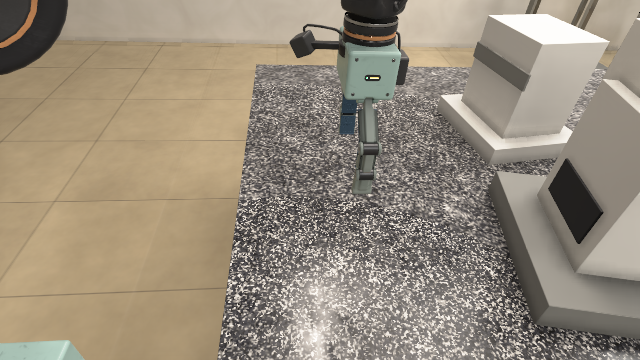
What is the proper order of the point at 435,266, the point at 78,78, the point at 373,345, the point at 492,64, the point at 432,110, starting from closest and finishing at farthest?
the point at 373,345, the point at 435,266, the point at 492,64, the point at 432,110, the point at 78,78

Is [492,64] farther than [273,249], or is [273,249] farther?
[492,64]

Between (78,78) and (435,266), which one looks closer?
(435,266)

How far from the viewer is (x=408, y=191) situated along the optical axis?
1.04 metres

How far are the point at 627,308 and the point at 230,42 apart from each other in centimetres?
404.2

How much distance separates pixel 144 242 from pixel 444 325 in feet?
5.19

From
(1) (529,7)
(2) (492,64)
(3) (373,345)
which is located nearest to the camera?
(3) (373,345)

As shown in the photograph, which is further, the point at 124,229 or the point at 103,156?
the point at 103,156

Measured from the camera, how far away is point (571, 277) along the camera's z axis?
0.75 m

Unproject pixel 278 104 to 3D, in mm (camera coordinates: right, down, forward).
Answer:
(-157, -286, 1393)

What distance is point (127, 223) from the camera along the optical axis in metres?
1.93

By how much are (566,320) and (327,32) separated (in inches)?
150.25

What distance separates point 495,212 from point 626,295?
1.077 ft

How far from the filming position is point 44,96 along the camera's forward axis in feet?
9.59

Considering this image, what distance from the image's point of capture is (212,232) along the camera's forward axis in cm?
191.2

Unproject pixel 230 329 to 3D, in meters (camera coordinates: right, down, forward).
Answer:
(-0.171, 0.286, 0.703)

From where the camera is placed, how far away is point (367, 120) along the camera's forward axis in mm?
443

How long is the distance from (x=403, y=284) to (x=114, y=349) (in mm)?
1244

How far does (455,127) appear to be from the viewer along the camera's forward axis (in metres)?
1.31

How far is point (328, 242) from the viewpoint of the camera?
0.88 metres

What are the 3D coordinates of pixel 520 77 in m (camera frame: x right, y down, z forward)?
(0.576, -0.294, 1.054)

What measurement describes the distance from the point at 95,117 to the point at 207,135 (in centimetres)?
88.3

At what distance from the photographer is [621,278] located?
2.458 ft
